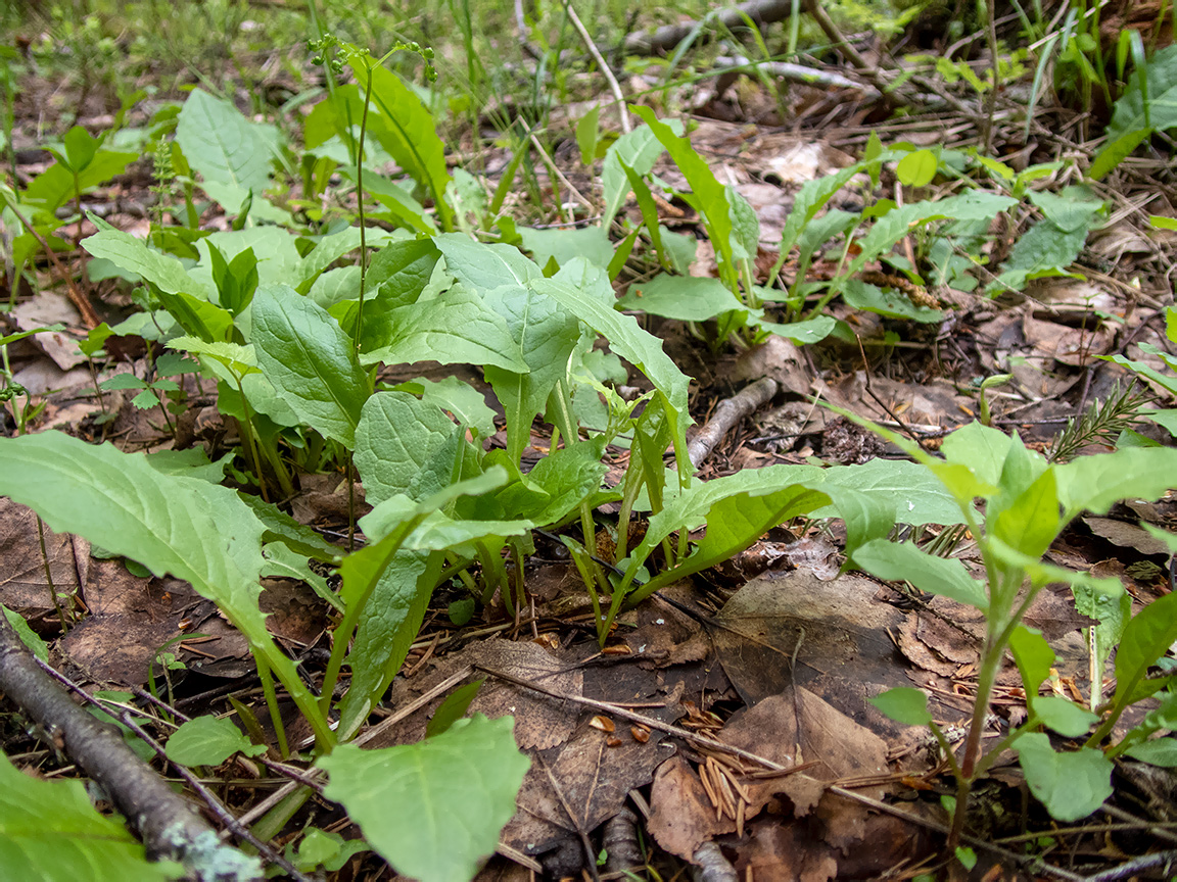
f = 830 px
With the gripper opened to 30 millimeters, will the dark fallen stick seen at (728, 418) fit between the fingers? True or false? true
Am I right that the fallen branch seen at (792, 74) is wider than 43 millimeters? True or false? false
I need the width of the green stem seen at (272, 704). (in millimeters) roughly 4 millimeters
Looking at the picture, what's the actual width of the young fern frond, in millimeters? roughly 24 millimeters
